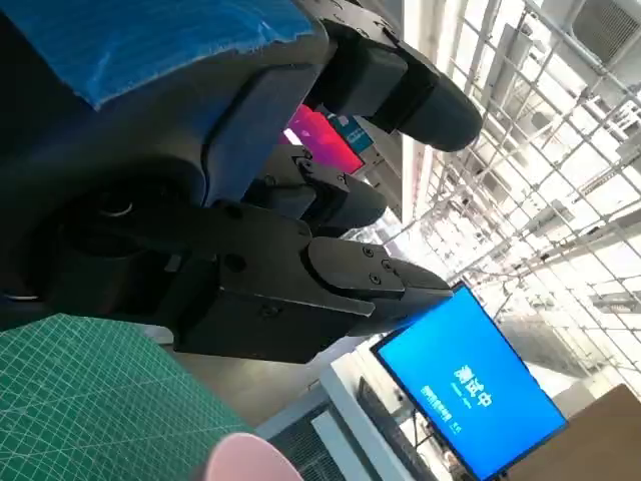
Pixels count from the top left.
(1) At what distance from the camera does the spot at (103, 419) appear?
A) 13.7in
B) 7.8in
Solution: A
(2) Say whether the spot at (153, 357) is located less than 10in from the camera that shot this.
A) No
B) Yes
Solution: A
(3) How much distance separates the camera from the spot at (124, 386)?
A) 31.5in
B) 15.7in
C) 22.2in
D) 44.7in
Solution: B
(4) Estimate how far the spot at (27, 462) lies from the spot at (103, 419) in the physical scene.
A) 1.5in
B) 3.2in
Solution: B
(5) How much distance separates the camera from the spot at (181, 460)?
A) 16.0in
B) 7.5in
C) 1.6in
D) 3.5in
Solution: A
